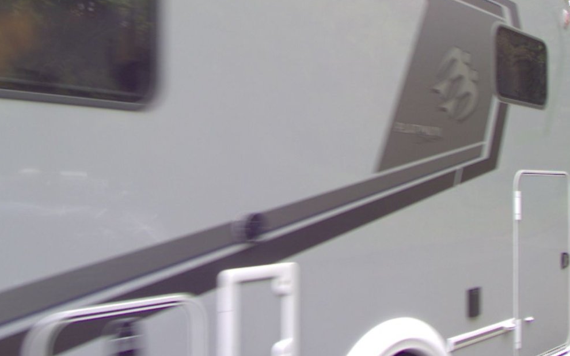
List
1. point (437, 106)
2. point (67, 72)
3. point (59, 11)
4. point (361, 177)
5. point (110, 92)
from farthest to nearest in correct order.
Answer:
1. point (437, 106)
2. point (361, 177)
3. point (59, 11)
4. point (67, 72)
5. point (110, 92)

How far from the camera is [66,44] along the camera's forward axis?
173 cm

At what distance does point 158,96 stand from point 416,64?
1416 mm

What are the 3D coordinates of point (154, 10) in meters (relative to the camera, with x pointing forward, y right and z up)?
(1.79, -0.42, 0.51)

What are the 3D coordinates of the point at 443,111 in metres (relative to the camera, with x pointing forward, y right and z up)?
(2.86, 0.77, 0.31)

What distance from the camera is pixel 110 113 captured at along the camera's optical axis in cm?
151

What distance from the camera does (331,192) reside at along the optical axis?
213 cm

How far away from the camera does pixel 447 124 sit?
9.49 feet

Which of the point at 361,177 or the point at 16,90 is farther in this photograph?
the point at 361,177

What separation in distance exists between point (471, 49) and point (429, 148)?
660 mm

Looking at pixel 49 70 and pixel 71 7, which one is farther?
pixel 71 7

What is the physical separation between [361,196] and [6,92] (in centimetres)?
140

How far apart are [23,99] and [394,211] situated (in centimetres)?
170

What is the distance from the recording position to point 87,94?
5.41 ft

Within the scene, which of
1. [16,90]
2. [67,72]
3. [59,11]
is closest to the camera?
[16,90]

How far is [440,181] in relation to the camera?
9.34ft

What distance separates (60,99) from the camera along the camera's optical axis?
1.60 m

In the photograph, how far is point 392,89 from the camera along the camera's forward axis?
2.60 meters

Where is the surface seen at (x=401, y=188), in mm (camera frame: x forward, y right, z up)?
(2648, 523, -46)

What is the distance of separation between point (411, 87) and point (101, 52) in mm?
1507

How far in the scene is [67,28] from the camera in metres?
1.73

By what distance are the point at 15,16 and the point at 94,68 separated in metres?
0.25

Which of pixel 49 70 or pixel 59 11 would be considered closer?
pixel 49 70
